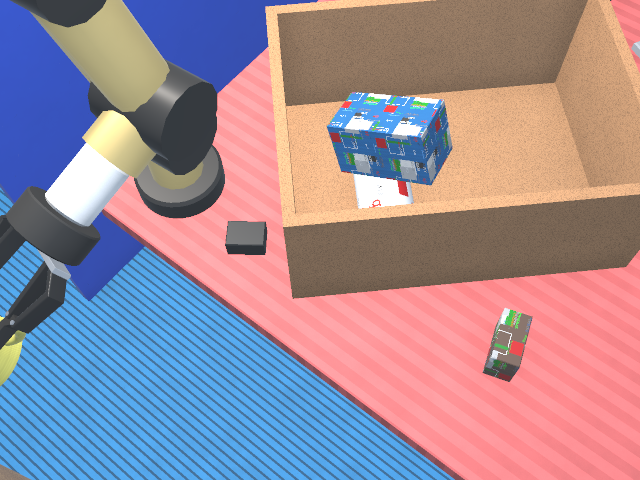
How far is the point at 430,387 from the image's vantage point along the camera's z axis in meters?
0.78

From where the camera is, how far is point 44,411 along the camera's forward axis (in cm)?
155.6

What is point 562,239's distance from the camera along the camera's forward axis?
2.526ft

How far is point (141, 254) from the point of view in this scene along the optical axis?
1738 millimetres

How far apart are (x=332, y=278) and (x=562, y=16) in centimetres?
43.4

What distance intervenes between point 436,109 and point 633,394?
1.238 ft

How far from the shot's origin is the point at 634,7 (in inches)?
41.53

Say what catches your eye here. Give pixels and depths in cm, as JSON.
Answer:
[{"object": "block", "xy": [246, 238], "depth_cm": 85.0}]

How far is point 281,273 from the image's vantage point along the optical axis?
2.806 feet

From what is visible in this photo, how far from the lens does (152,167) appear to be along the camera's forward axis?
84.5cm

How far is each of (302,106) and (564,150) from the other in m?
0.35

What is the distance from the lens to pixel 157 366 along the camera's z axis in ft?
5.25

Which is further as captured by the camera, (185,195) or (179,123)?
(185,195)

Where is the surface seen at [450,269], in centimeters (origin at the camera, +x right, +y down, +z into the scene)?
(14.9, 3.4, 80.9)

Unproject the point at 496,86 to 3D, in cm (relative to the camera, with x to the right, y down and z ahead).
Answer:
(24.3, -21.2, 98.0)

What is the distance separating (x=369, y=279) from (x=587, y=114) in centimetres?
35.1

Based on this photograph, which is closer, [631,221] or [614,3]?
[631,221]
